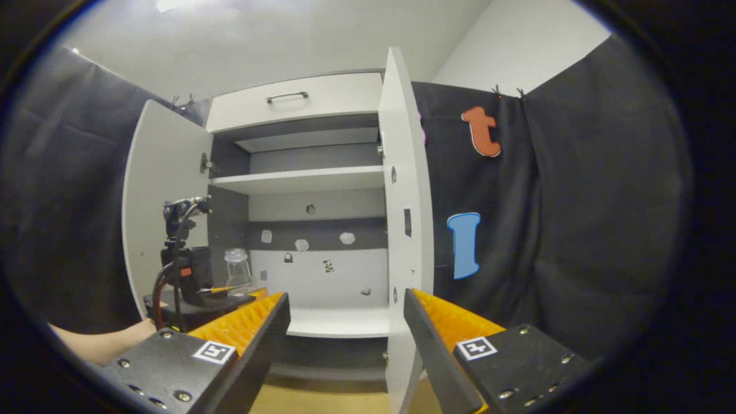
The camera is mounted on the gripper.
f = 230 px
1. I need the depth offset of point (479, 243) relative to point (441, 356), please. I need it in millimetres. Roughly is fine. Number only.
795
2. how far away is point (157, 171) from the camera in this shot
I need it in millimetres. Roughly is fine. Number only.
292
3. Checking: how far is point (294, 282) from my camera right now? I need it in millimetres. Roughly is fine. Number only.
759
4. How far is point (361, 80) from where the picture was taken? I need it in millimetres. Roughly is fine. Number only.
524
